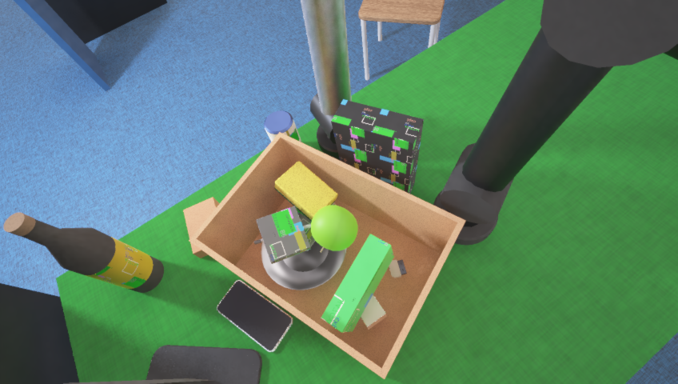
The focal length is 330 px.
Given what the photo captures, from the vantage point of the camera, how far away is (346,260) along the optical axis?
693 millimetres

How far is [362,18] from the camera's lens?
1.813 m

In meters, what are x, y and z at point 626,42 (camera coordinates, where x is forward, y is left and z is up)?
(0.250, -0.215, 0.111)

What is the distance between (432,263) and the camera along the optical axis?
2.190ft

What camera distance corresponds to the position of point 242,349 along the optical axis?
632 mm

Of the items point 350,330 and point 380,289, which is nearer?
point 350,330

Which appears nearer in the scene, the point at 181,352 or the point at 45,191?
the point at 181,352

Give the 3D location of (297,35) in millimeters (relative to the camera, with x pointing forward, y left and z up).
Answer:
(2513, 315, 1173)

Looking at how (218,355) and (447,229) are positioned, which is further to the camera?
(218,355)

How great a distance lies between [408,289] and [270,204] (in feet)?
1.110

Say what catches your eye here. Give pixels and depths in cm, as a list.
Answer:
- block (372, 313): 59.9 cm
- box (378, 142): 58.6 cm
- bottle (91, 253): 56.0 cm
- sponge (305, 190): 63.4 cm

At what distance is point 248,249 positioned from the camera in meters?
0.733

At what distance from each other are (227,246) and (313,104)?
0.356 meters

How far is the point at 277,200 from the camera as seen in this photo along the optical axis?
0.752 metres

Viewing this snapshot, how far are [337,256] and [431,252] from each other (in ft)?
0.623

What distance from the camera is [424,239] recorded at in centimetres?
66.0

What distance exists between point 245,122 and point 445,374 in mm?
1933

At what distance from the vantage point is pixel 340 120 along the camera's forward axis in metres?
0.588
